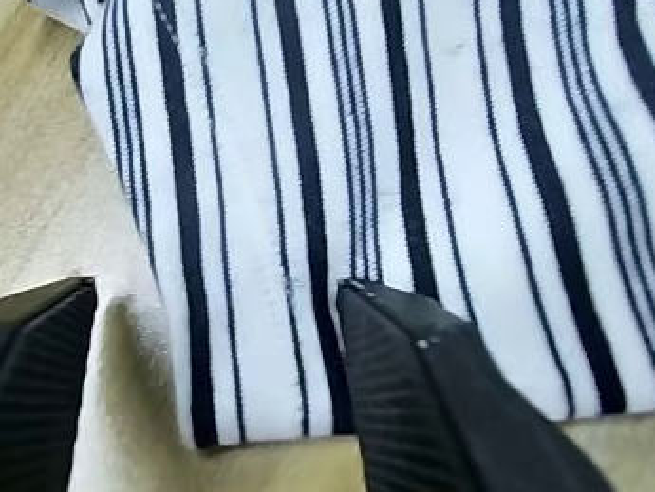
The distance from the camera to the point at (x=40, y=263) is 11 centimetres.
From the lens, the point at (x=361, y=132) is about 11 centimetres away.
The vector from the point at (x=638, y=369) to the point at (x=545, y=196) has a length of 3 centimetres.
